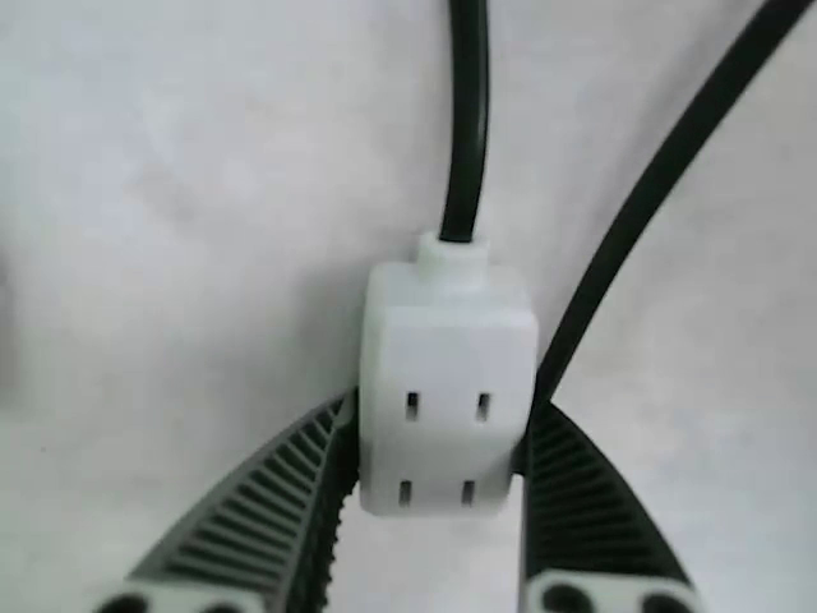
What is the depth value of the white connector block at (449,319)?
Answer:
roughly 96 millimetres
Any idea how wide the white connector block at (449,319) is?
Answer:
roughly 30 millimetres
